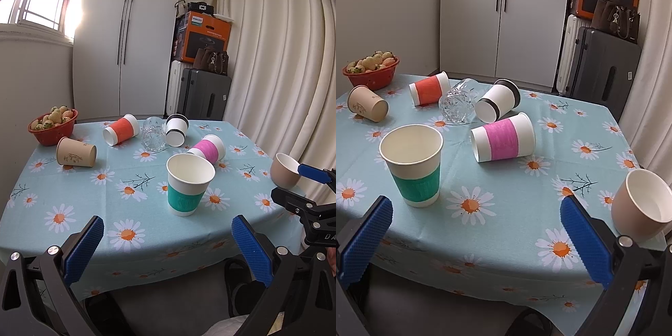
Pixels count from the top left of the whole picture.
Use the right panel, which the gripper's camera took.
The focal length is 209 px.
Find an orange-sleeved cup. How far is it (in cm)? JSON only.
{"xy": [430, 88], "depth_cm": 46.9}
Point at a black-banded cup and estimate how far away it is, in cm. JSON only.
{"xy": [497, 100], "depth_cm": 42.2}
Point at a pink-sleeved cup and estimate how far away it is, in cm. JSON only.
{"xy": [503, 141], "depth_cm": 31.4}
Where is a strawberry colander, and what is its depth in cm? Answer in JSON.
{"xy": [372, 75], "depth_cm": 51.5}
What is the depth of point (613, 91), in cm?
104.4
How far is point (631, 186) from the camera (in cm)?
24.0
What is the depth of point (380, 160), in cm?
33.6
